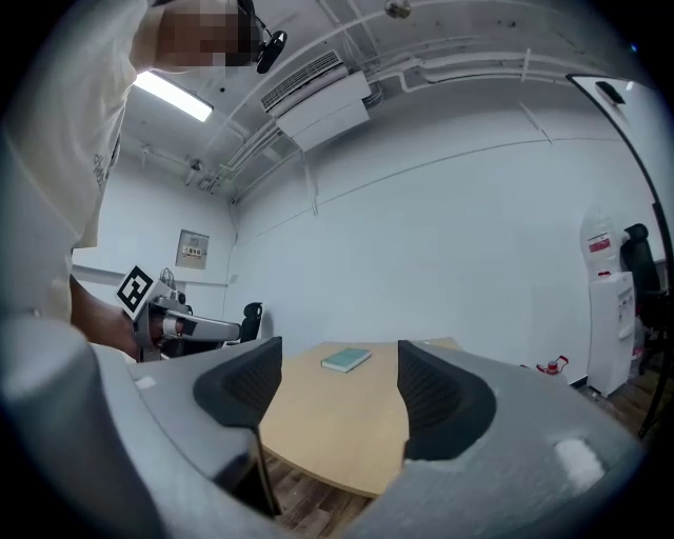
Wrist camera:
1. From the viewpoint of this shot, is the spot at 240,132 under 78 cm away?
No
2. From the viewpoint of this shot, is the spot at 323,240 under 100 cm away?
No
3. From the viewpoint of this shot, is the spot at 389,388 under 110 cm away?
Yes
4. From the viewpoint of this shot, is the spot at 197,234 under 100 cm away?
No
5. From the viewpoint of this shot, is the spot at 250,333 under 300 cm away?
Yes
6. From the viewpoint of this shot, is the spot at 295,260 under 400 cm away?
Yes
